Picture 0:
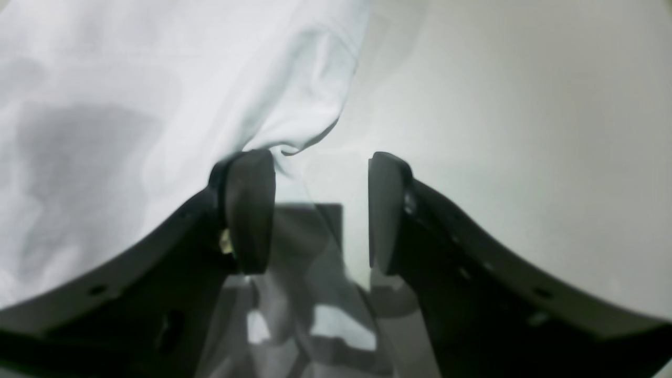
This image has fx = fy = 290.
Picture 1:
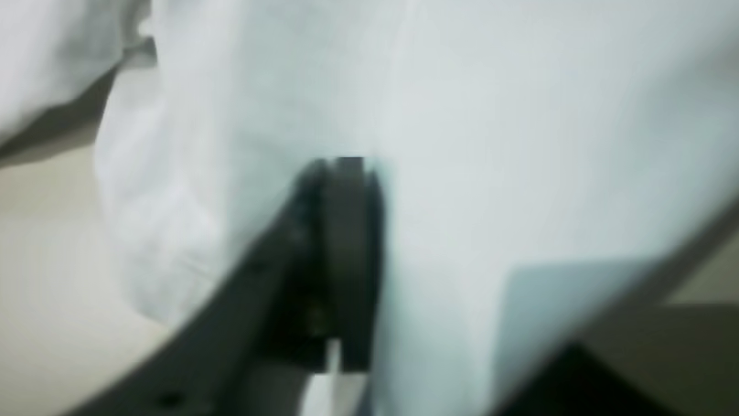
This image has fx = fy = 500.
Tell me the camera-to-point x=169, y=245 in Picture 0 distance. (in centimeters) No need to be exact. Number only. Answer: 7
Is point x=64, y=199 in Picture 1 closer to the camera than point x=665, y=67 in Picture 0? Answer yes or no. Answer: No
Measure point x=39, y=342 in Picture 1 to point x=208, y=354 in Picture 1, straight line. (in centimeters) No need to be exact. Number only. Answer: 15
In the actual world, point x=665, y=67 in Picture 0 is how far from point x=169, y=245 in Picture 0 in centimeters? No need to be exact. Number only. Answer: 19
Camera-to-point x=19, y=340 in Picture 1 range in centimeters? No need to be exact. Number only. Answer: 19
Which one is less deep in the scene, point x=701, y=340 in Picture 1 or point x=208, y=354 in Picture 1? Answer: point x=208, y=354 in Picture 1
